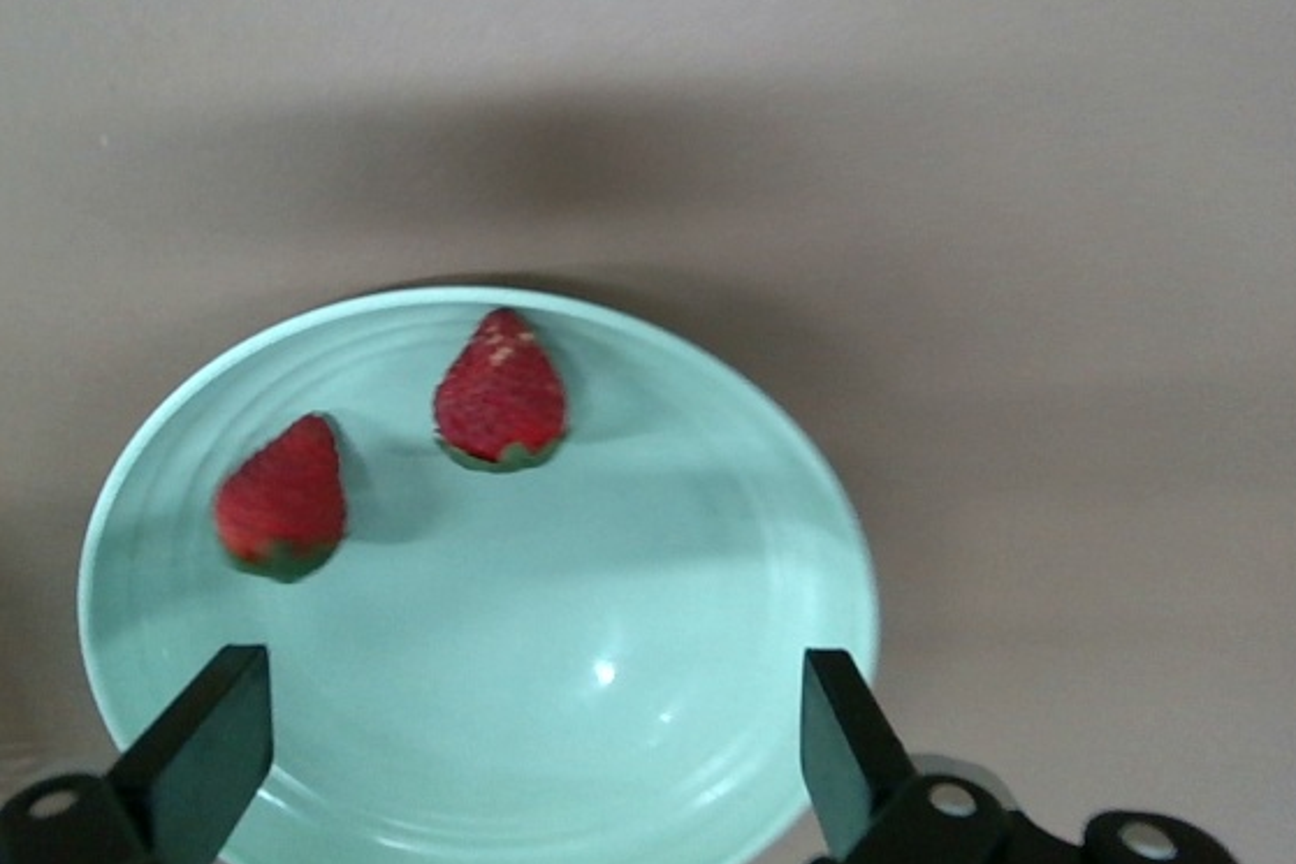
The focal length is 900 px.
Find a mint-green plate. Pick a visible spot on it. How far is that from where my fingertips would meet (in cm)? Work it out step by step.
Where the fingertips would meet: pixel (539, 666), depth ≈ 16.4 cm
Mint-green plate: pixel (539, 665), depth ≈ 25.3 cm
Forward = object depth - fingertip depth = 25.3 - 16.4 = 8.9 cm
Right of the fingertips ≈ -0.6 cm
Down from the fingertips ≈ 3.3 cm
Total distance = √(forward² + right² + down²) = √(8.9² + (-0.6)² + 3.3²) = 9.5 cm
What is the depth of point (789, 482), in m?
0.220
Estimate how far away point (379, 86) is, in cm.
20.5
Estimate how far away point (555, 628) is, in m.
0.249
